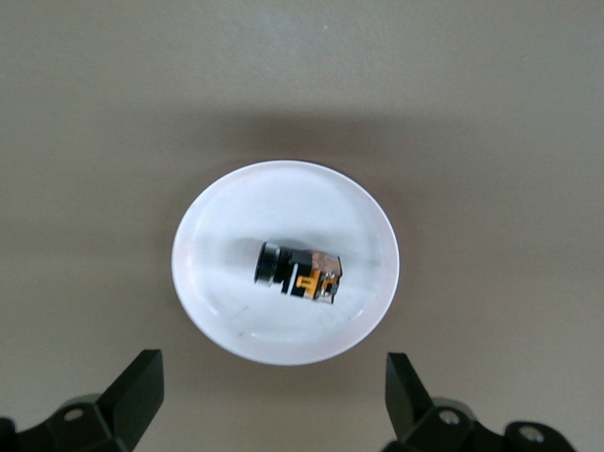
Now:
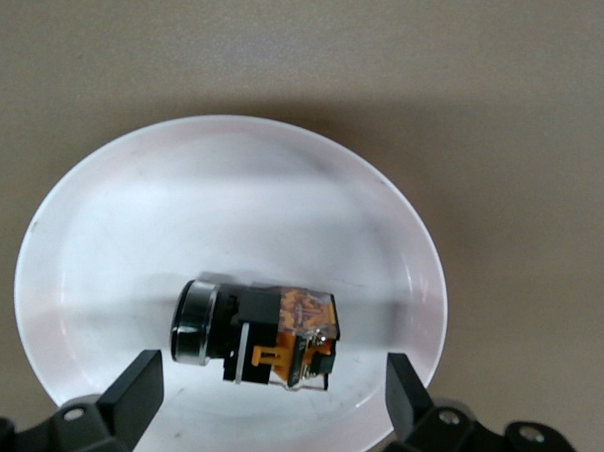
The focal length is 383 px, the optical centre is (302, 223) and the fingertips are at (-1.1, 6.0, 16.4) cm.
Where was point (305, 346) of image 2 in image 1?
[324, 278]
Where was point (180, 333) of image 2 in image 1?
[261, 269]
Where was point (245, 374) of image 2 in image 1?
[292, 291]
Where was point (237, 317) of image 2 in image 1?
[291, 260]
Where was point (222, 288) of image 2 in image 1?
[282, 247]
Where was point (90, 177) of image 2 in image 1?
[220, 184]
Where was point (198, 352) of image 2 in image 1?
[269, 278]
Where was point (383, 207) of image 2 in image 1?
[369, 212]
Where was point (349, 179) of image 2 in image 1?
[352, 196]
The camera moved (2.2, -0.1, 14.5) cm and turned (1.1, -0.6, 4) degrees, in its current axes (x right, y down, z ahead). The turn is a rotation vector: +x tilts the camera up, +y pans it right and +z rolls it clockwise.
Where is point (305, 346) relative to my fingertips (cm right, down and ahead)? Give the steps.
Same point in image 1: (324, 278)
Lens distortion: small
Without the rotation = (324, 278) rotated by (-1.1, 0.6, -4) degrees = (332, 284)
Parallax in y = 284 - 346 = -62 px
Pixels from centre = 284 - 223 = 61 px
Depth = (focal length * move down - pixels from centre * move ahead) / parallax = (383 * (-0.1) - 61 * 14.5) / (-62) = (-38.3 - 884.5) / (-62) = -922.8 / (-62) = 14.9 cm
Right of the camera = (x - centre x) * depth / focal length = (305 - 302) * 14.9 / 383 = 0.1 cm
Down from the camera = (y - centre y) * depth / focal length = (346 - 223) * 14.9 / 383 = 4.8 cm
Offset = (right, down, depth) - fingertips = (0.1, 4.8, 14.9) - (-1.1, 6.0, 16.4) = (1.2, -1.2, -1.5) cm
Between the fingers? maybe
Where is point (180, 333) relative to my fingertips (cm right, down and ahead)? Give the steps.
Same point in image 1: (261, 269)
Lens distortion: small
Without the rotation = (261, 269) rotated by (-1.1, 0.6, -4) degrees = (269, 279)
Parallax in x = 269 - 180 = 89 px
Pixels from centre = 269 - 302 = -33 px
Depth = (focal length * move right - pixels from centre * move ahead) / parallax = (383 * 2.2 - (-33) * 14.5) / 89 = (842.6 - (-478.5)) / 89 = 1321.1 / 89 = 14.8 cm
Right of the camera = (x - centre x) * depth / focal length = (180 - 302) * 14.8 / 383 = -4.7 cm
Down from the camera = (y - centre y) * depth / focal length = (333 - 223) * 14.8 / 383 = 4.3 cm
Offset = (right, down, depth) - fingertips = (-4.7, 4.3, 14.8) - (-1.1, 6.0, 16.4) = (-3.6, -1.7, -1.6) cm
Between the fingers? no
